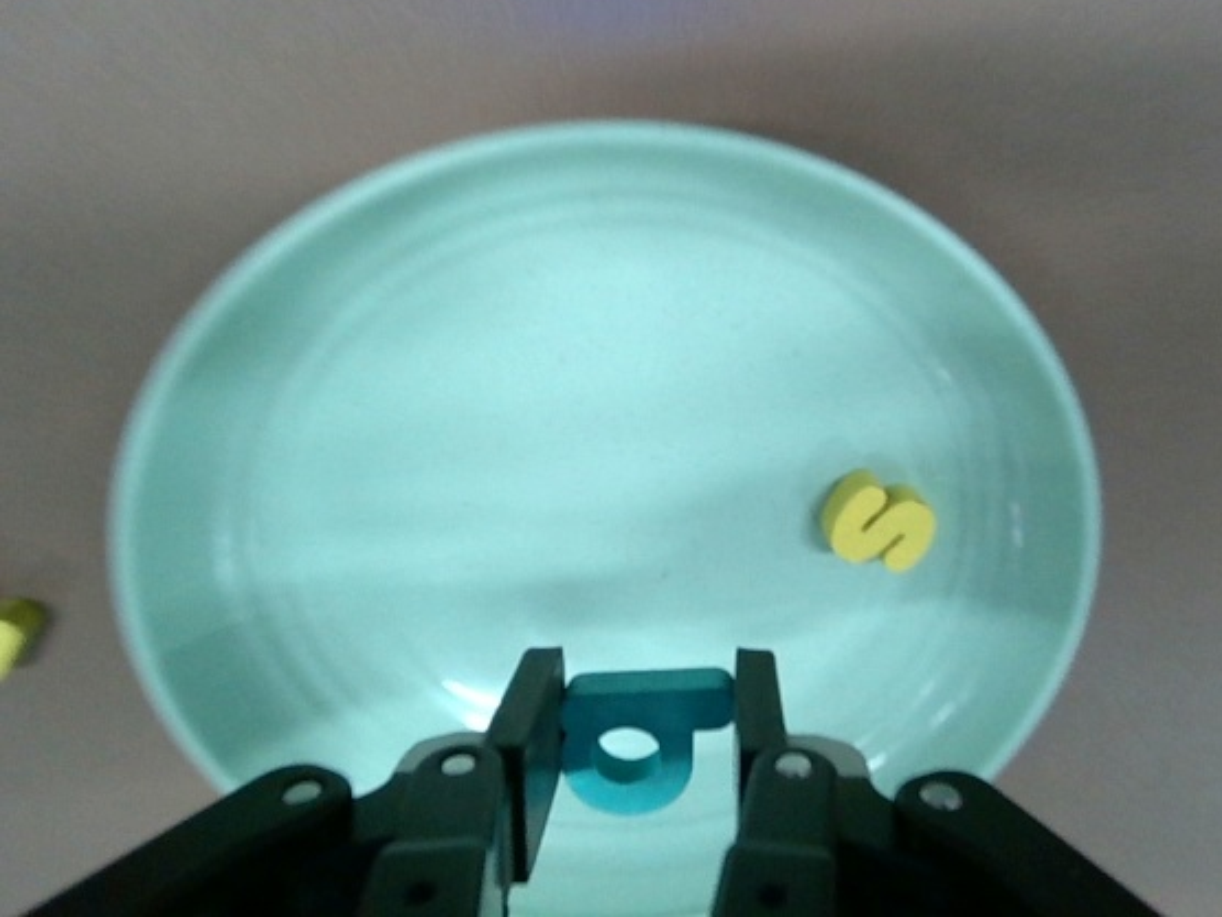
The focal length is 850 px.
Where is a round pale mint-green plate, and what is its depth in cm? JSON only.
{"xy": [543, 388], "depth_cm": 18.0}
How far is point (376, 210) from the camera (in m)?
0.145
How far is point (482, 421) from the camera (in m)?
0.181
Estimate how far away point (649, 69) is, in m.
0.159
